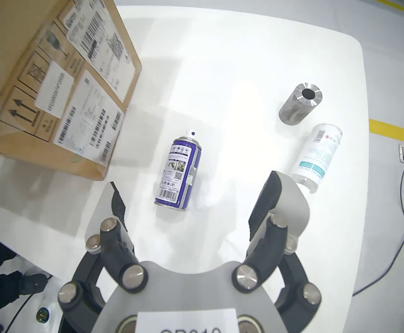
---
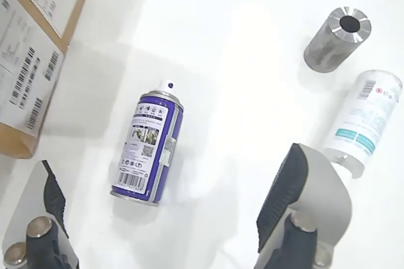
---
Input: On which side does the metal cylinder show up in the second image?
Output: Right.
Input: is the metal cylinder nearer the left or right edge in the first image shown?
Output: Right.
